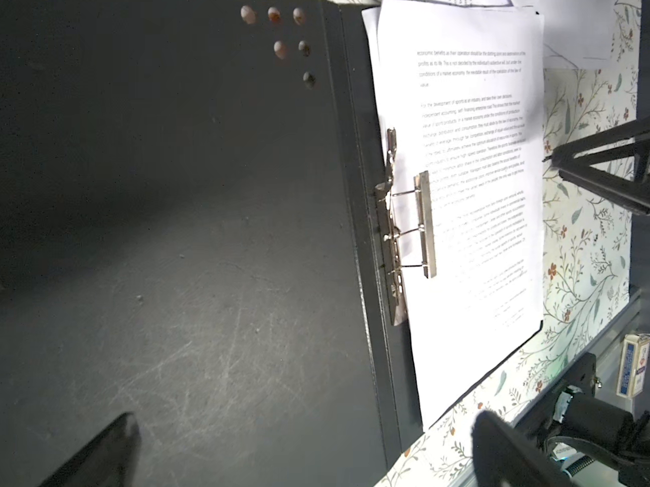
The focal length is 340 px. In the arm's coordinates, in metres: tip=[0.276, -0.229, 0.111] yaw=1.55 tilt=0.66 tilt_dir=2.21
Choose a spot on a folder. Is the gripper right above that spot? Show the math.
Folder: at (85, 199)
Going straight down, the gripper lands at: (206, 333)
Error right in the image ~ -0.049 m
Error up in the image ~ 0.063 m
Image right, in the arm's axes = (cos(yaw), sin(yaw)) = (cos(1.55), sin(1.55)) = (0.021, 1.000)
Image up, in the arm's axes = (-sin(yaw), cos(yaw)) = (-1.000, 0.021)
Move = error right * image right + error up * image up = -0.049 * (0.021, 1.000) + 0.063 * (-1.000, 0.021) = (-0.064, -0.048) m
Target = tip + move = (0.276, -0.229) + (-0.064, -0.048) = (0.212, -0.277) m
Length of the move = sqrt((-0.064)**2 + (-0.048)**2) = 0.080 m
Lined up (within 0.02 m)? 0.080 >= 0.02, so no
